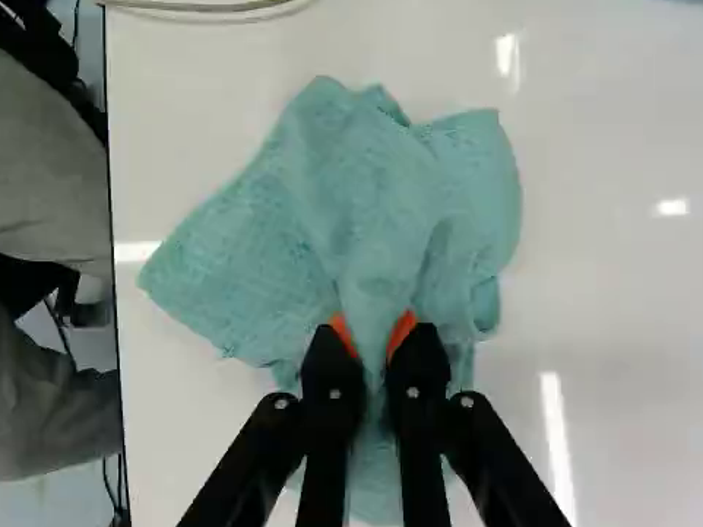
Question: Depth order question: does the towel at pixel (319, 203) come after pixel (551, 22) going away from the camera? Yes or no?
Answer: no

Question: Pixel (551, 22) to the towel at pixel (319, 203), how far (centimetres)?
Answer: Close to 20.2cm.

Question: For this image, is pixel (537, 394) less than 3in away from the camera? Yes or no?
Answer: no

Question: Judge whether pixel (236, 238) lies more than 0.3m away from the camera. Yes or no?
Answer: no

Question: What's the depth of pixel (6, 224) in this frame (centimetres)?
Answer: Close to 41.6cm.

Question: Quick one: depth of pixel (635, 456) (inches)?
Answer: The depth is 7.6in.

